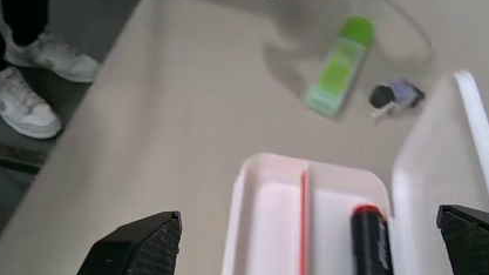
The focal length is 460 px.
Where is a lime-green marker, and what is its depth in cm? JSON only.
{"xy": [326, 94], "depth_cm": 32.1}
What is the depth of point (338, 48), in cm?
34.8
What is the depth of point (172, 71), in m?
0.311
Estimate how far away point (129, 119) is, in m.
0.281
